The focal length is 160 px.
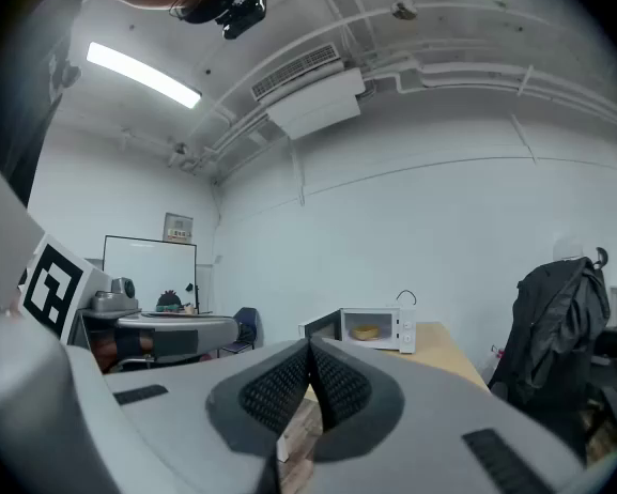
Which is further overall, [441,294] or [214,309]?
[214,309]

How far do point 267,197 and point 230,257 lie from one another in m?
1.012

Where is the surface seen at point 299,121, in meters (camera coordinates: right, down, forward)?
(-0.094, -1.289, 1.433)

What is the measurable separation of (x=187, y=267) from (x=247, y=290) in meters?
0.824

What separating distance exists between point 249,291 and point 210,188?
1827 millimetres

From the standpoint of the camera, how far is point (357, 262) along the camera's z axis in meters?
1.383

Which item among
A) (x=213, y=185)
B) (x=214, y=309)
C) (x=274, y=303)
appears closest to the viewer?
(x=274, y=303)

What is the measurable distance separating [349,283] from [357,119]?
1826 mm

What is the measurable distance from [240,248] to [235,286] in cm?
52.2

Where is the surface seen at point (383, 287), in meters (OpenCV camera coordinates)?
(0.630, 0.334, 1.254)

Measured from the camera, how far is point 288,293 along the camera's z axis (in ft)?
5.514

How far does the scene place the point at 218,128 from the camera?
172.0 centimetres

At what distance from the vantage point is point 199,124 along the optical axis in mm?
1519

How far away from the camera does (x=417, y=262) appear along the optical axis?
114.9 centimetres

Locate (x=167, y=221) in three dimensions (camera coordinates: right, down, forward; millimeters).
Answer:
(-1946, -370, 1825)

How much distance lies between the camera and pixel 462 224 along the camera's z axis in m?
0.997

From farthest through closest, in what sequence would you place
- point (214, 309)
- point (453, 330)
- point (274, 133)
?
point (214, 309)
point (274, 133)
point (453, 330)

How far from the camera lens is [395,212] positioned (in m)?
1.278

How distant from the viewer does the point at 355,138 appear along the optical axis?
5.046ft

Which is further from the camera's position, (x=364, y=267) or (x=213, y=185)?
(x=213, y=185)

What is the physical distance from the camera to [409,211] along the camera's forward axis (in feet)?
4.010

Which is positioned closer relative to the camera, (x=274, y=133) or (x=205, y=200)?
(x=274, y=133)

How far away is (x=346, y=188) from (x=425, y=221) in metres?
0.772
